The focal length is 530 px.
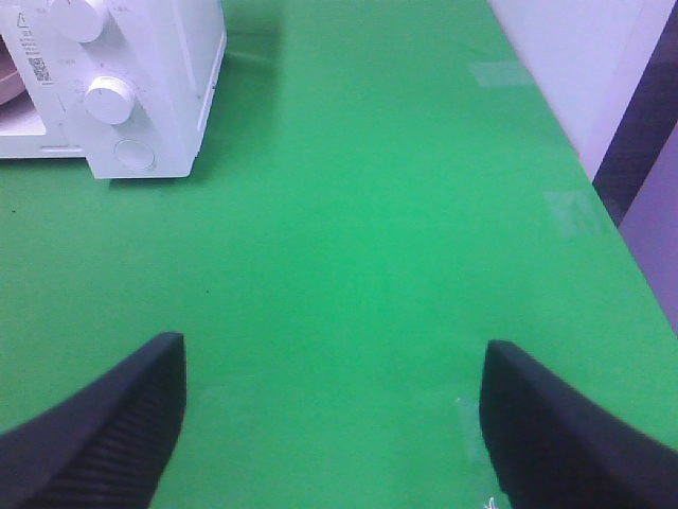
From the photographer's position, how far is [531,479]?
9.1cm

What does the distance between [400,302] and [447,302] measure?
3.9cm

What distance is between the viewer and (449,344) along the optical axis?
41.3 centimetres

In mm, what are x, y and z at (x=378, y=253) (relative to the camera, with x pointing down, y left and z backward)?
(17, -35, -474)

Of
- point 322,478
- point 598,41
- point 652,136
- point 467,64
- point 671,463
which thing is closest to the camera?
point 671,463

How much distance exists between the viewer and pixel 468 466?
35.1 cm

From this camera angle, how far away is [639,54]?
1.645 ft

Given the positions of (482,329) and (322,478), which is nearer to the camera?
(322,478)

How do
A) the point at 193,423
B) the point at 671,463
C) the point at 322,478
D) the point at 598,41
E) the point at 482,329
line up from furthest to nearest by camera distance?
the point at 598,41
the point at 482,329
the point at 322,478
the point at 193,423
the point at 671,463

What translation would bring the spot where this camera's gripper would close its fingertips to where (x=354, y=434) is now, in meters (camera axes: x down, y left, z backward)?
(0.097, -0.005, -0.249)

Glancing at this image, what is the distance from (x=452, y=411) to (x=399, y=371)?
0.047 meters

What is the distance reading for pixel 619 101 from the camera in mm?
535

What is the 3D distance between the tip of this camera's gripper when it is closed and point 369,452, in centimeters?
26.4

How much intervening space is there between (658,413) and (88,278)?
0.453 m

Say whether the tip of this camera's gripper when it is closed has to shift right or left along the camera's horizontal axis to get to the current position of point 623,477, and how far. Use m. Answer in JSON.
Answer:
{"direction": "right", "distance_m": 0.030}

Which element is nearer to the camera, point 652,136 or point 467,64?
point 467,64

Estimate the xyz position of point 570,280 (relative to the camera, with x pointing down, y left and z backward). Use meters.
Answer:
(0.039, -0.197, -0.455)

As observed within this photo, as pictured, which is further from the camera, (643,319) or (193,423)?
(643,319)

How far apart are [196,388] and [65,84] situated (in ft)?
1.388

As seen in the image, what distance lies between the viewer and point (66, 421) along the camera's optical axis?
0.264 feet

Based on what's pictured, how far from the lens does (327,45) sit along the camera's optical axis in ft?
2.379

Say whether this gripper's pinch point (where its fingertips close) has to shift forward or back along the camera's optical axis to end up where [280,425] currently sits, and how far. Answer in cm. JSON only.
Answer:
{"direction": "forward", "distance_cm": 25.3}

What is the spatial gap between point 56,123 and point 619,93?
1.734 feet

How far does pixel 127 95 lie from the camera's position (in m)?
0.436

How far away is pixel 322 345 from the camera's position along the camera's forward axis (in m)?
0.411

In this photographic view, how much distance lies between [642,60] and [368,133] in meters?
0.274

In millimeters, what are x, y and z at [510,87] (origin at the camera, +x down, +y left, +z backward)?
(-181, -209, -655)
